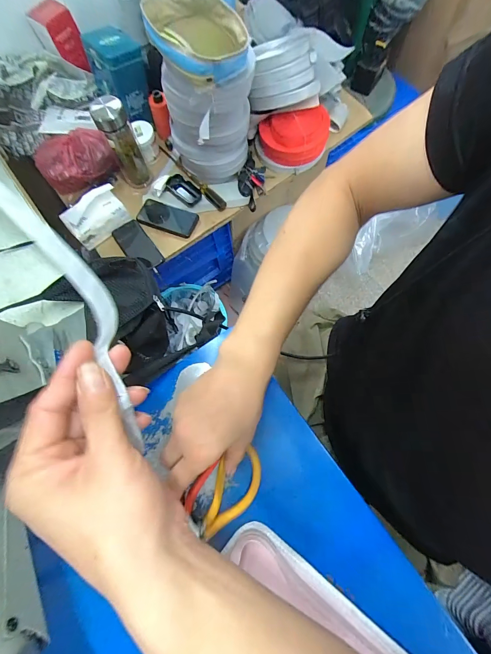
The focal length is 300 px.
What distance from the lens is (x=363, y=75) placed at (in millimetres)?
1001

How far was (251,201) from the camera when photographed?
2.643 feet

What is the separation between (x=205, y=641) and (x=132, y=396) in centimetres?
14.0

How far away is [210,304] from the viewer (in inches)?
38.35

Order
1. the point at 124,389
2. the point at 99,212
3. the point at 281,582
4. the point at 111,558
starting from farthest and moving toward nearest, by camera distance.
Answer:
the point at 99,212, the point at 281,582, the point at 124,389, the point at 111,558

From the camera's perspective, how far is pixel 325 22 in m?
0.913

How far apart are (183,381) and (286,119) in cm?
73.0

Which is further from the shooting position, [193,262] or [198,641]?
[193,262]

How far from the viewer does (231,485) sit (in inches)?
13.87

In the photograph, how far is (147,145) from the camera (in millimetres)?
813

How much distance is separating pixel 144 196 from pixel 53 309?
0.489 m

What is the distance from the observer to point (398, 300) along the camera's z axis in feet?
0.838

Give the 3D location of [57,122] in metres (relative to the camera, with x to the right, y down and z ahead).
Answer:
(-0.521, -0.568, 0.823)

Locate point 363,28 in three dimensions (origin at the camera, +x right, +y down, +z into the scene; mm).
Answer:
(378, -957, 952)

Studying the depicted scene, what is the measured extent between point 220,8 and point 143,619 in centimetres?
89.9

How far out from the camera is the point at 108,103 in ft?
2.246

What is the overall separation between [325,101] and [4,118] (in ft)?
2.908

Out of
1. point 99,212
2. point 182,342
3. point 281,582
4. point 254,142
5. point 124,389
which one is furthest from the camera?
point 182,342

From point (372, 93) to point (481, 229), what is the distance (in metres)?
1.167

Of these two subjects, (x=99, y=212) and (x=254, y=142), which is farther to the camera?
(x=254, y=142)

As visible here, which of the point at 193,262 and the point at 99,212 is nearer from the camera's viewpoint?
the point at 99,212

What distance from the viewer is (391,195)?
0.294 m

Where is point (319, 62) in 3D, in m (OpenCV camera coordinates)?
(0.202, -0.724, 0.812)
